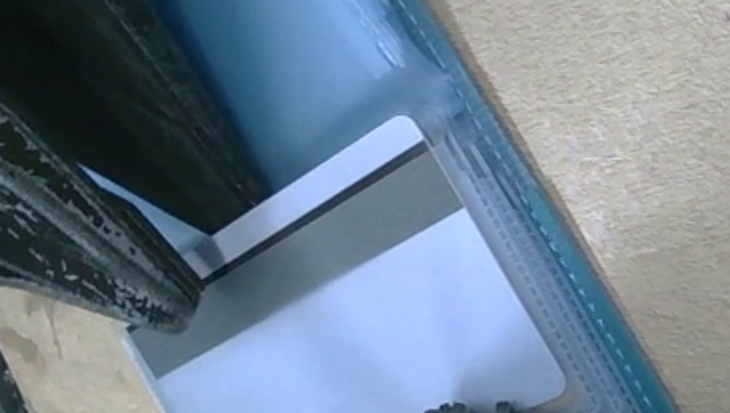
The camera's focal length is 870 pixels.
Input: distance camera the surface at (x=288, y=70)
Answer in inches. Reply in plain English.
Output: The range from the camera to the surface at (x=288, y=70) is 6.2 in.
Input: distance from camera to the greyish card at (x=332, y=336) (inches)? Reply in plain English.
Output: Measured from the camera, the greyish card at (x=332, y=336) is 6.5 in away.
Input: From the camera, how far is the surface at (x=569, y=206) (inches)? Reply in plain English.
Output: The depth of the surface at (x=569, y=206) is 5.6 in.
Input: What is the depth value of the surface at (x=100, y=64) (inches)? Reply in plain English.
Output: From the viewpoint of this photo, the surface at (x=100, y=64) is 6.1 in away.
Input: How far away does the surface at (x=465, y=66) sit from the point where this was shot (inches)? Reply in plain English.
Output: Relative to the camera, the surface at (x=465, y=66) sits at a depth of 5.8 in.
